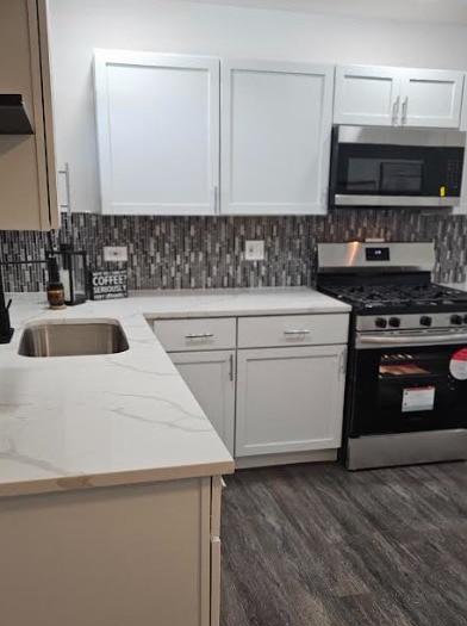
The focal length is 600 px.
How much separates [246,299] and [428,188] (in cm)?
117

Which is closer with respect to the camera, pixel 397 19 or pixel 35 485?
pixel 35 485

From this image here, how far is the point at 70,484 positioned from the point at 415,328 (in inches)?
93.9

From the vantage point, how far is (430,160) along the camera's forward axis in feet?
10.9

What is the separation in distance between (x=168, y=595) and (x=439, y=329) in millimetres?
2337

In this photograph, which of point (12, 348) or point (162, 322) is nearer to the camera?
point (12, 348)

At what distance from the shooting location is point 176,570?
1296mm

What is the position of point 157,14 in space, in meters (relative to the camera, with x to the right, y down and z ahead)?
(-0.39, -1.53, 3.23)

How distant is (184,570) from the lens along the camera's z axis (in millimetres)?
1301

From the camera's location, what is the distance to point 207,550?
1308 millimetres

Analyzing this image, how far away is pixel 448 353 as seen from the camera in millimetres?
3253

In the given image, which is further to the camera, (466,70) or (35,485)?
(466,70)

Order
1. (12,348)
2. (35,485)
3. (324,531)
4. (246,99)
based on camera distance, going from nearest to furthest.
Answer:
(35,485) → (12,348) → (324,531) → (246,99)

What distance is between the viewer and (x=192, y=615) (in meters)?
1.33

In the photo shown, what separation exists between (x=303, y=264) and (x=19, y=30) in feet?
8.11

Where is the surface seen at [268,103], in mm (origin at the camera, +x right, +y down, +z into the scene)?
(178, -1056, 3139)

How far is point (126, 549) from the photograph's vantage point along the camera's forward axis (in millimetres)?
1258

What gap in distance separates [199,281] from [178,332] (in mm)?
613

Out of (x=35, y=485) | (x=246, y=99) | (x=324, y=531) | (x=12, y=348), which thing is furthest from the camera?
(x=246, y=99)

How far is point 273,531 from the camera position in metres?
2.63

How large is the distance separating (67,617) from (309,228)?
2.74 meters

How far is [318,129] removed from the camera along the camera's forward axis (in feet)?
10.6

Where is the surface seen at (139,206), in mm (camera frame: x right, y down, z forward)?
(-471, -530, 3089)
